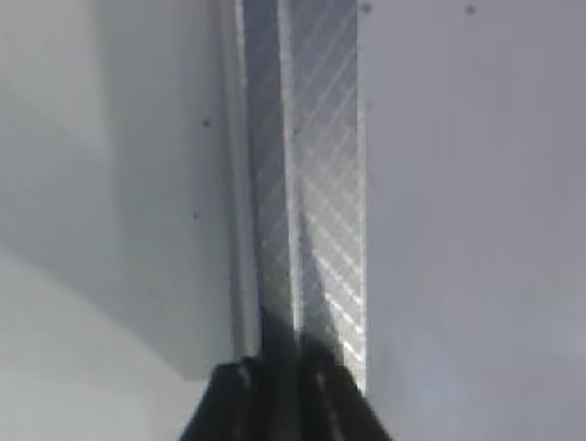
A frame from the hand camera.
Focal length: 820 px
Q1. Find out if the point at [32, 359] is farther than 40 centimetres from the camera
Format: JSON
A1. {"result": false}

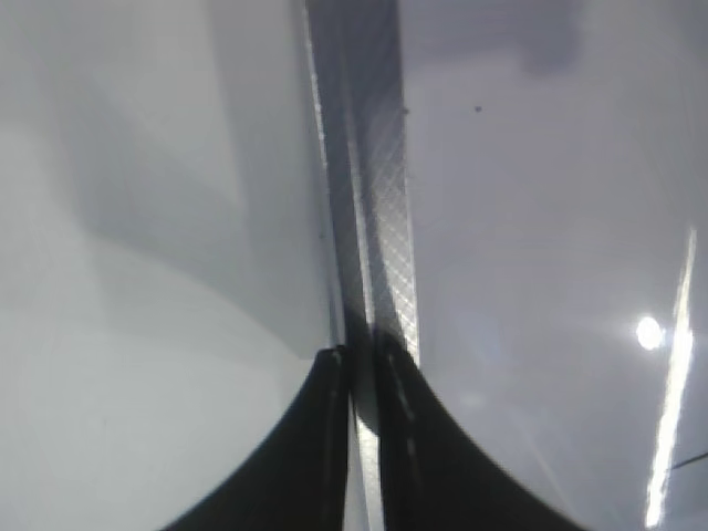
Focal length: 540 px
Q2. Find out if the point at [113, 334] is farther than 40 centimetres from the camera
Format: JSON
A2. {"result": false}

